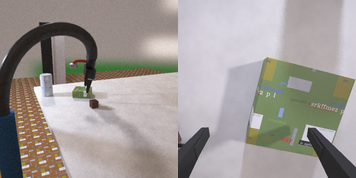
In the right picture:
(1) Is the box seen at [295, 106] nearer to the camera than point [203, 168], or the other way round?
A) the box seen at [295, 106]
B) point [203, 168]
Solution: A)
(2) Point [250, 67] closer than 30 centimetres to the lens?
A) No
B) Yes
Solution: B)
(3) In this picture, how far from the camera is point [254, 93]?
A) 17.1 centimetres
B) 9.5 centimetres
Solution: A)
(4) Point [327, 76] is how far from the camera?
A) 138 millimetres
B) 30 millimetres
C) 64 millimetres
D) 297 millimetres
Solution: A)
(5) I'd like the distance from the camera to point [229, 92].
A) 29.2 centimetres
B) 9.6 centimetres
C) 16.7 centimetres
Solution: C)
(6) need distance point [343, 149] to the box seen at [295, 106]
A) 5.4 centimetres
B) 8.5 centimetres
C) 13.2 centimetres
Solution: C)
